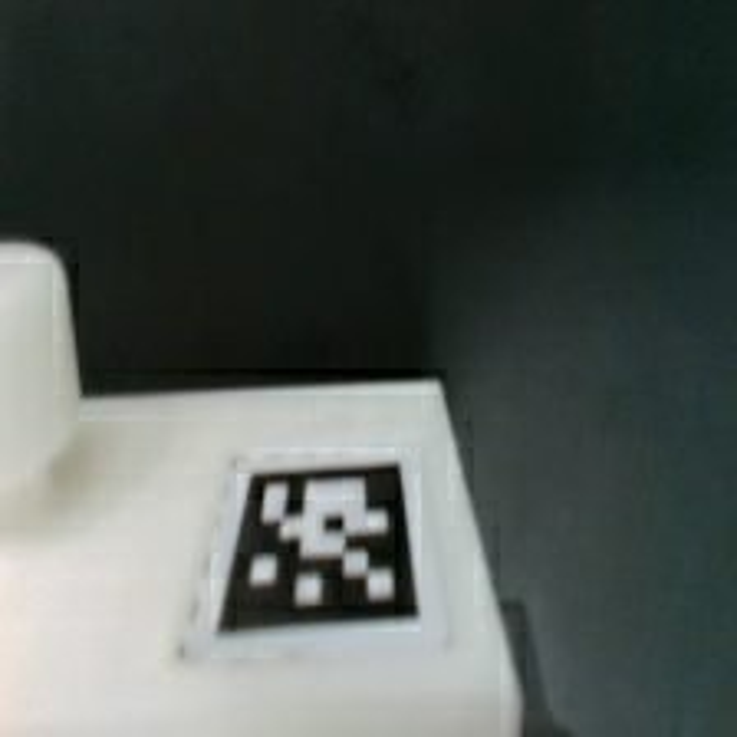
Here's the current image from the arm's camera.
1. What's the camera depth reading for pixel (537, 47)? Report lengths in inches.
3.6
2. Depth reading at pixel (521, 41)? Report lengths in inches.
3.6
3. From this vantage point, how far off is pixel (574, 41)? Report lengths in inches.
3.6
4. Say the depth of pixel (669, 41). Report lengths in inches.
3.7
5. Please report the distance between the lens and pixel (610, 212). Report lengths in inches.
3.9
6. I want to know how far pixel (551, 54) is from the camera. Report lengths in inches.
3.6
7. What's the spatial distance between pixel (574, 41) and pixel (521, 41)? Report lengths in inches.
0.4
